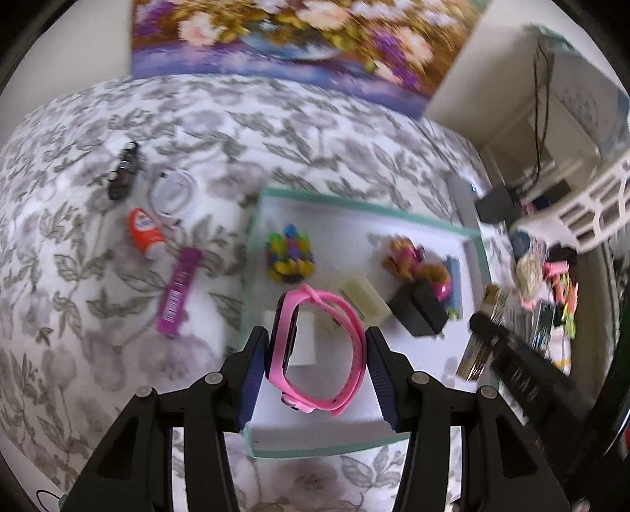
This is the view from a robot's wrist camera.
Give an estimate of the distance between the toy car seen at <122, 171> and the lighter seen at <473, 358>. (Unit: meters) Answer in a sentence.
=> The actual distance between the toy car seen at <122, 171> and the lighter seen at <473, 358> is close to 0.37 m.
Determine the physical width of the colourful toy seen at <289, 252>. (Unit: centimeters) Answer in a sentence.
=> Edge to edge, the colourful toy seen at <289, 252> spans 4 cm.
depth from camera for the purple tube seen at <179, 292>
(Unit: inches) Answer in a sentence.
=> The distance between the lens and the purple tube seen at <179, 292> is 7 in.
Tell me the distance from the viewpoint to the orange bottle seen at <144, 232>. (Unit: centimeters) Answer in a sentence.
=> From where the picture was taken, the orange bottle seen at <144, 232> is about 18 cm away.
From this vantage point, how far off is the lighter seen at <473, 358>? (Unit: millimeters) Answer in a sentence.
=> The distance from the camera to the lighter seen at <473, 358> is 145 mm.
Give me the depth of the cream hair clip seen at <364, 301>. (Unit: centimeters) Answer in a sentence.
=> In this image, the depth of the cream hair clip seen at <364, 301> is roughly 20 cm.
